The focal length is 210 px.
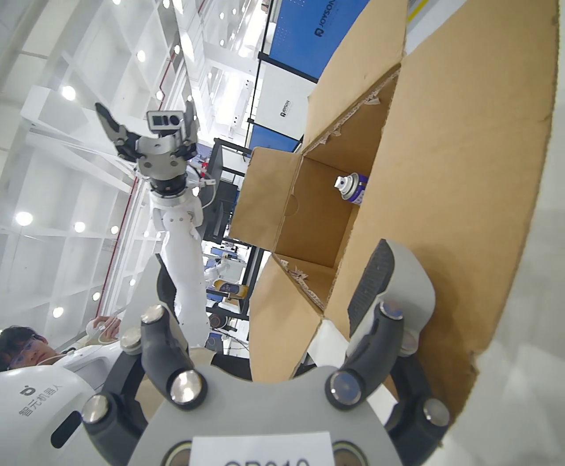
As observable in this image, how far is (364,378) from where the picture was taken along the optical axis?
0.198ft

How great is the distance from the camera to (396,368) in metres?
0.08

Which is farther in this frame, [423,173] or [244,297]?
[244,297]

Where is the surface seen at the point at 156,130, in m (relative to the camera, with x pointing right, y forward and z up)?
(-0.221, 0.377, 0.183)

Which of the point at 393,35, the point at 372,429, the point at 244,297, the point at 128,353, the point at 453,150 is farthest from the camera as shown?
the point at 244,297

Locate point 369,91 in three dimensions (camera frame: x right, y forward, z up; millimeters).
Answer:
(97, 220, 149)

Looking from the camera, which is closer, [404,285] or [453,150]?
[404,285]

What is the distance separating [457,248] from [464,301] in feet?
0.08

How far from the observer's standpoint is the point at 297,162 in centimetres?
50.5

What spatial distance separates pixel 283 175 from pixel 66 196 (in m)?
4.80

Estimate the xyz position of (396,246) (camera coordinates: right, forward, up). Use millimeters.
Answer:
(51, 91, -6)

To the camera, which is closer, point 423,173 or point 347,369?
point 347,369

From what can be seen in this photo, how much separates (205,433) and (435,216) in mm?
138

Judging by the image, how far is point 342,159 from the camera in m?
0.43

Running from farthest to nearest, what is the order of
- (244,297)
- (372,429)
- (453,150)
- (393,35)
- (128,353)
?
(244,297) → (393,35) → (453,150) → (128,353) → (372,429)

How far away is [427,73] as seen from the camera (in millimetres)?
139

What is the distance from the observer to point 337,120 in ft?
0.97

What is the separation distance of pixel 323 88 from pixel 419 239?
34.1cm

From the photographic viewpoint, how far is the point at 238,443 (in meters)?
0.05

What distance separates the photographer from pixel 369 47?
22.1 cm

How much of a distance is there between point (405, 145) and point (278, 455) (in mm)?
177

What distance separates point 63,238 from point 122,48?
3538mm

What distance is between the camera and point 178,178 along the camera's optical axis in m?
0.37
